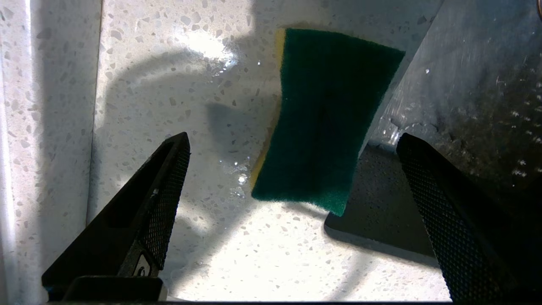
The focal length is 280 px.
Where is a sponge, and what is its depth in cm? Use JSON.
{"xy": [337, 67], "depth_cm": 13.3}
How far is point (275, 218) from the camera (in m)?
0.188
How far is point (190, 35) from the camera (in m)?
0.140
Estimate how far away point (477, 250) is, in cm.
7.2
